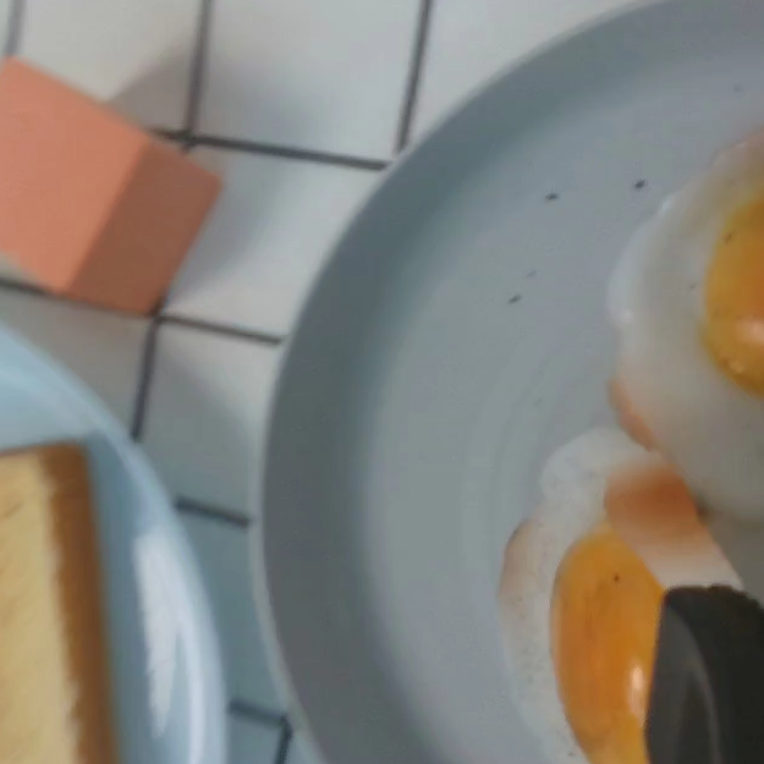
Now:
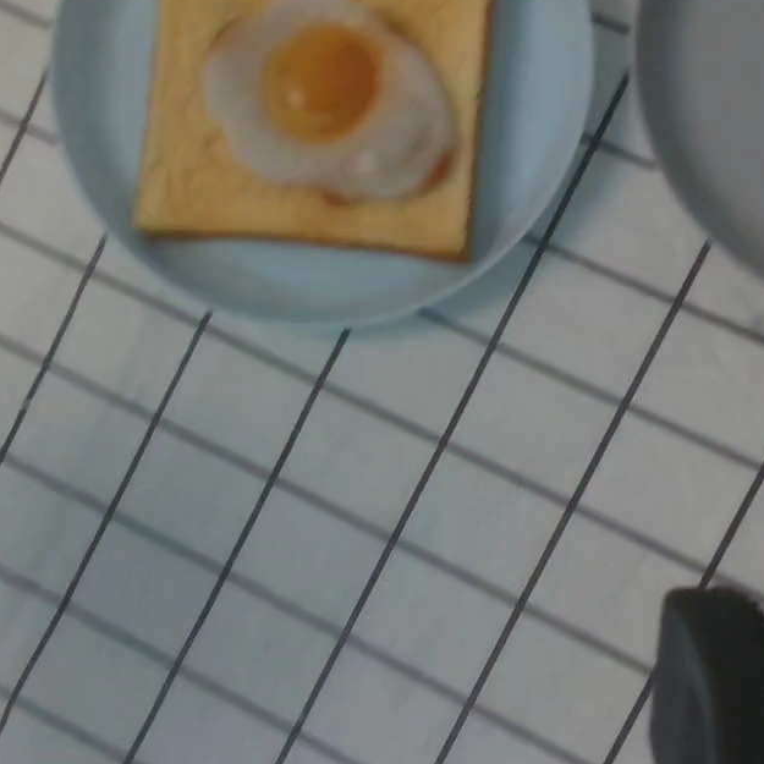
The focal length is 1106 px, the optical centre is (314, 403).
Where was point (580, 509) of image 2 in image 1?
out of view
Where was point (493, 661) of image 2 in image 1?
out of view
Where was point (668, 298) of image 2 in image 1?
out of view
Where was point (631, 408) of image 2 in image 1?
out of view
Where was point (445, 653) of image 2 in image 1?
out of view
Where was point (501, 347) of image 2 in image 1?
out of view
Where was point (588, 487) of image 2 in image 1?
out of view
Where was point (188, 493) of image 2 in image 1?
out of view
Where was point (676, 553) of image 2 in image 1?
out of view
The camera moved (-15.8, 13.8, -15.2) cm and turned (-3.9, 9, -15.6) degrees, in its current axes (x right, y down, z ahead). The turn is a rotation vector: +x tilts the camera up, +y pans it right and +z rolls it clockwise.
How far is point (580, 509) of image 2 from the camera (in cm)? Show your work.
In image 1: out of view, so can't triangulate
Estimated depth ≈ 37.4 cm
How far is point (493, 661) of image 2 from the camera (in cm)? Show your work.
In image 1: out of view, so can't triangulate
Estimated depth ≈ 37.7 cm
